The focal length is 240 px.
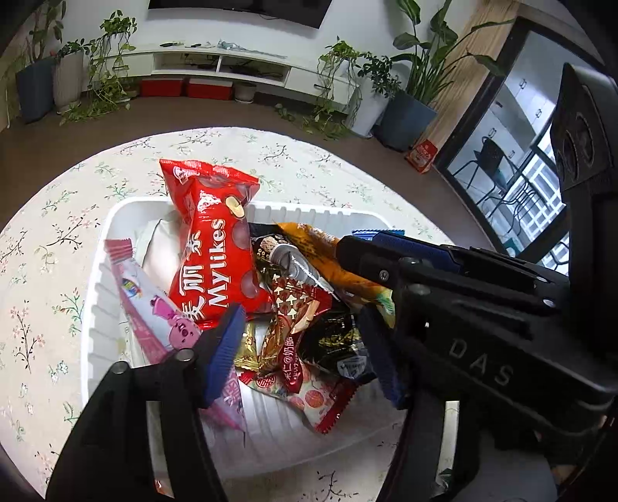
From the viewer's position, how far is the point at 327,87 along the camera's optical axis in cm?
147.2

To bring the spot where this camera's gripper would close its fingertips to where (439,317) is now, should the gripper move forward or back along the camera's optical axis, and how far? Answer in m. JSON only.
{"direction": "back", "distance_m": 0.069}

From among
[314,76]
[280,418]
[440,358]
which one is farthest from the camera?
[314,76]

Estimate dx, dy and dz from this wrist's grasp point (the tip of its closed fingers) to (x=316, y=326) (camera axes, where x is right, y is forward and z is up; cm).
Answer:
(1.0, 1.9, -1.5)

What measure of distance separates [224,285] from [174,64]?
2047 mm

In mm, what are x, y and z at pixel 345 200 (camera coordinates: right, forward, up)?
(65, 340, 72)

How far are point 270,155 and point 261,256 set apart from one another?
0.224 meters

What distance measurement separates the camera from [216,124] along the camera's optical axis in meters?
1.288

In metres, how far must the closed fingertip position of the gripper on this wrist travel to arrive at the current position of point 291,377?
0.053

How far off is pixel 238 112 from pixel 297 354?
174.0cm

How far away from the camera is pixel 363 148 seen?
1.732 metres

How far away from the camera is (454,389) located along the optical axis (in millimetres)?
51

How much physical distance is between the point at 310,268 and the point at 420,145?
2.177 metres

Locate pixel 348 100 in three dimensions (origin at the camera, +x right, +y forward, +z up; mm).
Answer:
(370, 1592, 1171)

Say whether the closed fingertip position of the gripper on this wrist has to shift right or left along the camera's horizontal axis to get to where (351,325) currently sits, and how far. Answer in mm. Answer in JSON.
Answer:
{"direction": "right", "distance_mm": 33}

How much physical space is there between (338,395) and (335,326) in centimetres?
5.3

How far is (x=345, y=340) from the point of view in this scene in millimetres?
148

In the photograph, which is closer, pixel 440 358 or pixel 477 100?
pixel 440 358

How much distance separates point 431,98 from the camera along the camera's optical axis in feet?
5.173

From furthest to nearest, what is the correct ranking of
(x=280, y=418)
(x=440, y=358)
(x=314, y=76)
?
(x=314, y=76) → (x=280, y=418) → (x=440, y=358)

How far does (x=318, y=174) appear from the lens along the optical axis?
35.7 cm

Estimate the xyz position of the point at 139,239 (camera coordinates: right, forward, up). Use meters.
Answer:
(-0.145, 0.180, 0.009)

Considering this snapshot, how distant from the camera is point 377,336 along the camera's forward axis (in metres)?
0.079

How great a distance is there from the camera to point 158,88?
127.7 centimetres

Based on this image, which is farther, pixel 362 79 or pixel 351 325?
pixel 362 79

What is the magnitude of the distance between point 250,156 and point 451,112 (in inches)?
97.43

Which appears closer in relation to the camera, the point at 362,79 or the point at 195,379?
the point at 195,379
